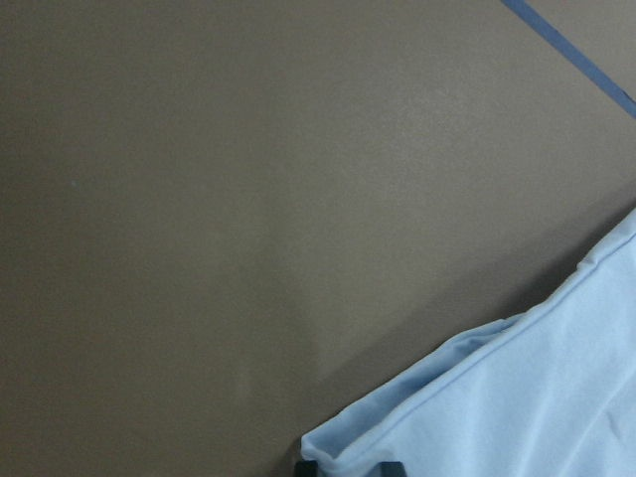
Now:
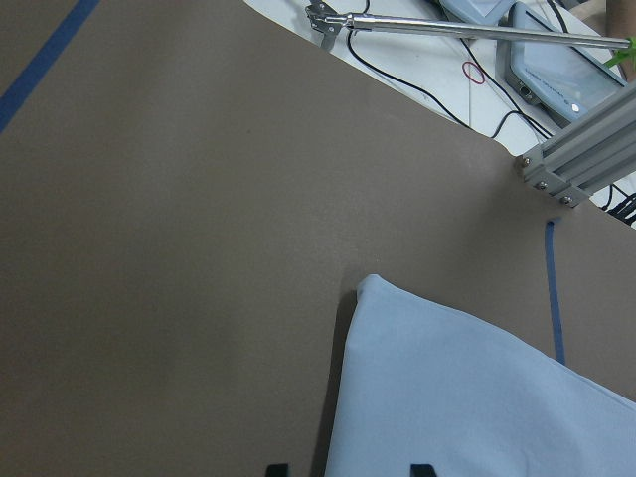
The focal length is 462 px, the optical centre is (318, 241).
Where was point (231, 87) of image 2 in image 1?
out of view
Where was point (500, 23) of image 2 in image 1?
out of view
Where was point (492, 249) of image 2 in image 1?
out of view
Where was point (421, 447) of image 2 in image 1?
out of view
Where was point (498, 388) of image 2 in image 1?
out of view
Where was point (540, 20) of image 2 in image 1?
out of view
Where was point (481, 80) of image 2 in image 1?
out of view
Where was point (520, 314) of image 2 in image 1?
out of view
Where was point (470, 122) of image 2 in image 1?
out of view
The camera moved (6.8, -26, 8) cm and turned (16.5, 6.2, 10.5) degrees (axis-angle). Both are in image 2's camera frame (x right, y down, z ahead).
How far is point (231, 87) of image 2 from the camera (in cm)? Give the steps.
Same point in image 1: out of view, so can't triangulate
Depth by eye ≈ 31.4 cm
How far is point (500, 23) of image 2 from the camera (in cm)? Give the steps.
Same point in image 1: out of view, so can't triangulate
Depth by eye ≈ 78.5 cm
